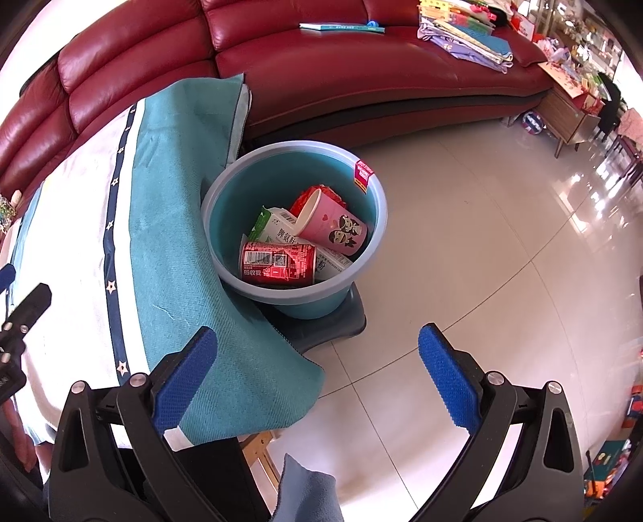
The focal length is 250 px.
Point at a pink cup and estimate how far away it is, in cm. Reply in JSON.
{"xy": [324, 223], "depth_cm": 31.0}
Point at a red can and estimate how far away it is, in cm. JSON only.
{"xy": [264, 263], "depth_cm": 29.3}
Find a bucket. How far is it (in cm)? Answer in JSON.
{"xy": [271, 176], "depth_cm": 36.6}
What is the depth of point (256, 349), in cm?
19.6
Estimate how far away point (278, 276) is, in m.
0.29
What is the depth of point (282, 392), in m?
0.19
